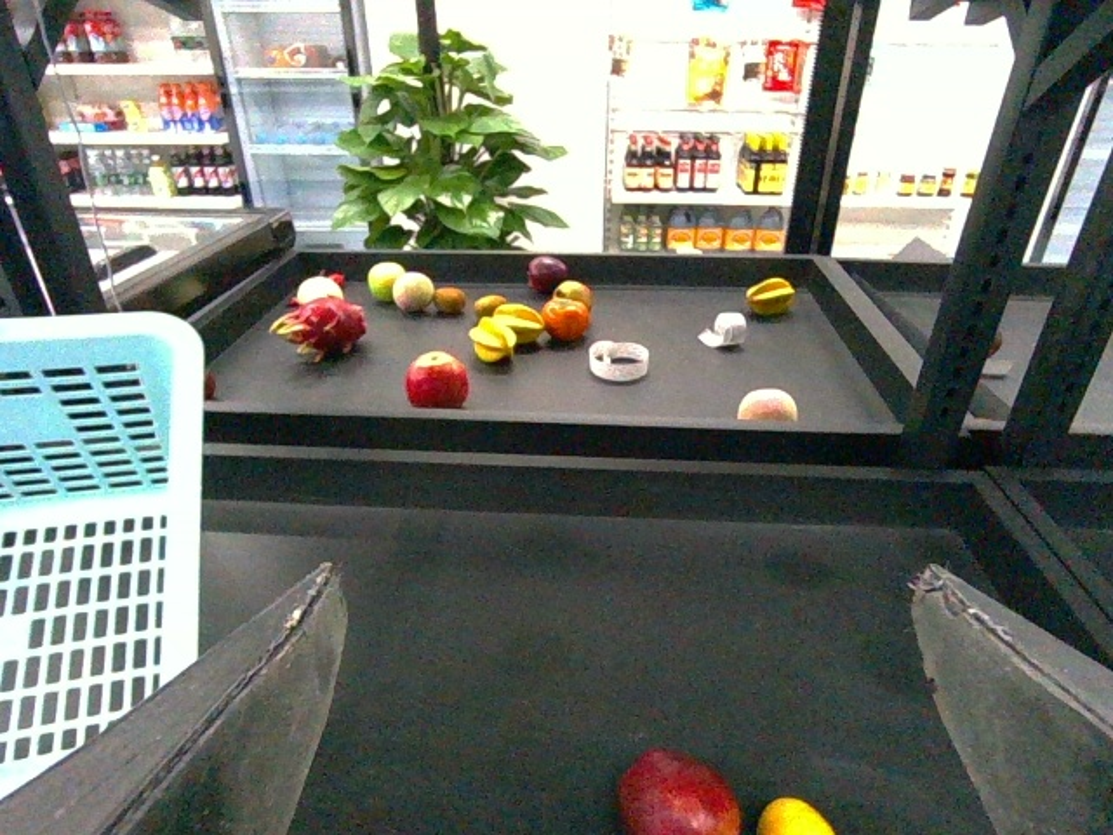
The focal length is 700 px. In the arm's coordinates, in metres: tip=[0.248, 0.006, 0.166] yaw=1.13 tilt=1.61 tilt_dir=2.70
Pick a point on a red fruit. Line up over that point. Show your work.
Red fruit: pixel (677, 795)
Where the gripper would land: below the picture
Error right in the picture ~ 0.069 m
Error up in the picture ~ 0.222 m
Picture right, in the arm's axes = (cos(yaw), sin(yaw)) = (cos(1.13), sin(1.13)) = (0.427, 0.904)
Picture up, in the arm's axes = (-sin(yaw), cos(yaw)) = (-0.904, 0.427)
Move = error right * picture right + error up * picture up = 0.069 * (0.427, 0.904) + 0.222 * (-0.904, 0.427) = (-0.171, 0.157) m
Target = tip + move = (0.248, 0.006) + (-0.171, 0.157) = (0.077, 0.163) m
Distance to move = sqrt((-0.171)**2 + 0.157**2) = 0.232 m
Lined up already (within 0.02 m)? 0.232 >= 0.02, so no
